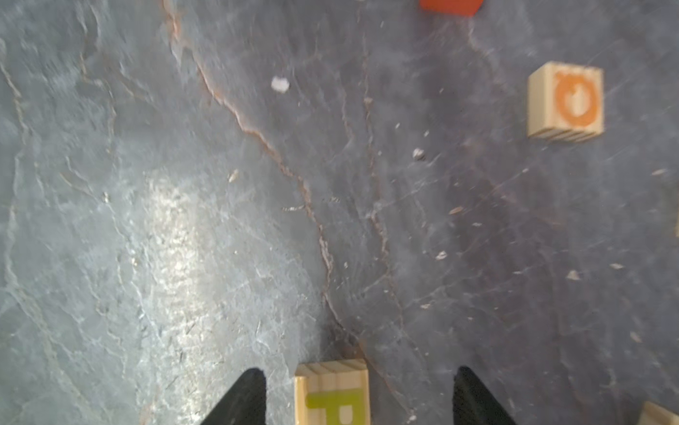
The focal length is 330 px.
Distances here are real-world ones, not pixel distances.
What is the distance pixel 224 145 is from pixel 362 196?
6.7 centimetres

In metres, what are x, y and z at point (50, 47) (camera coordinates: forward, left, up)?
(0.152, 0.128, 0.068)

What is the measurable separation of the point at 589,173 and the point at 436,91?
8.9cm

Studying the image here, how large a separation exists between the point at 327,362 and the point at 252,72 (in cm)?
12.9

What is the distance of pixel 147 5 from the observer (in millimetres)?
157

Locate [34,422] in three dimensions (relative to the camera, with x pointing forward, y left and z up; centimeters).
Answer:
(13.8, 12.1, -7.8)

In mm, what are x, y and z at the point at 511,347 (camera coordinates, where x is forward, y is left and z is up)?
(150, -82, -60)

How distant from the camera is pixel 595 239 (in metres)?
0.16

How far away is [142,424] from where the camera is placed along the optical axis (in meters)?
0.14

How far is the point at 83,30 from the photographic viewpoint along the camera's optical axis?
0.15 metres

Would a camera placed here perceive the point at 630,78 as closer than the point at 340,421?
No

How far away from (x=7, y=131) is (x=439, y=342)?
0.684 feet

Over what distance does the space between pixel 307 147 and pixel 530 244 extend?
11.7 cm

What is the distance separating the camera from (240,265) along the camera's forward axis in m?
0.15

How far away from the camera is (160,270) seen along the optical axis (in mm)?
146

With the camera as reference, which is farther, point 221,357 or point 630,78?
point 630,78

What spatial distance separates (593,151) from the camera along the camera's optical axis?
16.1 cm

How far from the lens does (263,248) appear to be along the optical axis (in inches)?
5.86

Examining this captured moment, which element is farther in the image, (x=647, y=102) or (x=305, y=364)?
(x=647, y=102)

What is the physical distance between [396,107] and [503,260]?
87 millimetres

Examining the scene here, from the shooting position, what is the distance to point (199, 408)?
14.2 centimetres
